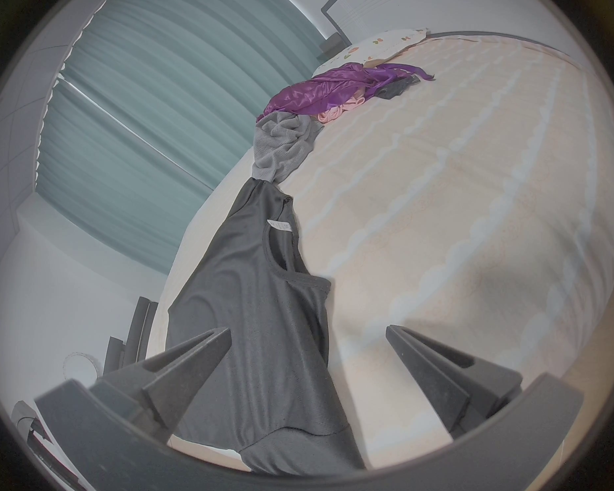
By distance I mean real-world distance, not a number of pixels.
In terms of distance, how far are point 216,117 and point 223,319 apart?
1586mm

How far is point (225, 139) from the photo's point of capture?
1.256 m

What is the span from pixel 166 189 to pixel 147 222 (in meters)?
0.561

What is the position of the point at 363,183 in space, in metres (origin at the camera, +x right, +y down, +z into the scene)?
(0.071, -0.078, 0.202)

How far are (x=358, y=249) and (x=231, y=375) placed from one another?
0.733 feet

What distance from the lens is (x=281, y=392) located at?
0.411ft

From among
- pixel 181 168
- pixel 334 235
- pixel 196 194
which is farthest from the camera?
pixel 196 194

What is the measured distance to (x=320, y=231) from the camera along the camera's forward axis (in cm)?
21.3

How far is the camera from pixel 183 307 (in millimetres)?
412

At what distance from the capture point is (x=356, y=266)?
0.158m

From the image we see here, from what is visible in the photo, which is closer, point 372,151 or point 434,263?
point 434,263

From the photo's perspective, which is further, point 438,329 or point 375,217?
point 375,217

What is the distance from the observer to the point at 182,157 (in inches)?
48.55

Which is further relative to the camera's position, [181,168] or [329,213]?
[181,168]

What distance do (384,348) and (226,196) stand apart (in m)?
0.774

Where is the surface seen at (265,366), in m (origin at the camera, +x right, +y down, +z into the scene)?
(-0.043, 0.126, 0.152)

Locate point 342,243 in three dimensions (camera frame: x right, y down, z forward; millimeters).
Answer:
(38, -2, 181)

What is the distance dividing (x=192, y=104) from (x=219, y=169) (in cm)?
63.8

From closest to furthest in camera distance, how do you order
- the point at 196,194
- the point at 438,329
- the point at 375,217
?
the point at 438,329 → the point at 375,217 → the point at 196,194

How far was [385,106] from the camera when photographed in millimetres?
260

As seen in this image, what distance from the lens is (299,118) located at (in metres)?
0.358

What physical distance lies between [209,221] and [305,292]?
0.700m

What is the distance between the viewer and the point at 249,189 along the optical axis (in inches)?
14.73
